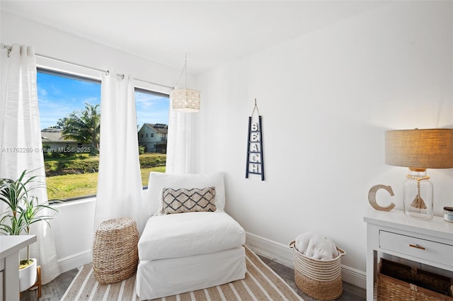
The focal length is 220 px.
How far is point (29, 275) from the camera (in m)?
1.669
